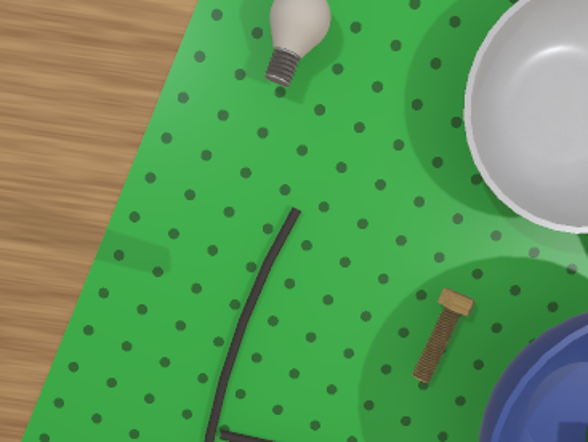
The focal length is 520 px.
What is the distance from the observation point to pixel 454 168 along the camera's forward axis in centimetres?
27.2

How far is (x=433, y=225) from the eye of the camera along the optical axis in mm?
274

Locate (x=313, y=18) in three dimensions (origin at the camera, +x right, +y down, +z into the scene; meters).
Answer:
(0.008, -0.091, 0.237)

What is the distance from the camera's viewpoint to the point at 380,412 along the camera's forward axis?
281 mm

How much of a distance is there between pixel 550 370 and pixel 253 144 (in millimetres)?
197

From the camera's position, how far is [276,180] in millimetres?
269

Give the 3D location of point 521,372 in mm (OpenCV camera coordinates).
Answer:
(97, 65, 223)

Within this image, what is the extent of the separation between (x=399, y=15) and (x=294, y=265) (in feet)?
0.450

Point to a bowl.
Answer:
(580,397)

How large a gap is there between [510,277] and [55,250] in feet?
0.791

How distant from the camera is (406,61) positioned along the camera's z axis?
26.7 cm

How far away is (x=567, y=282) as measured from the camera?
27.9 centimetres

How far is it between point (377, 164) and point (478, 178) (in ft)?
0.173

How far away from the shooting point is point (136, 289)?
27.1 centimetres

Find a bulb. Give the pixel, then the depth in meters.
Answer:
[295, 29], 0.238 meters

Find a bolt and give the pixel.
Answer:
(443,332)

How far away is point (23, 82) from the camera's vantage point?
10.30 inches
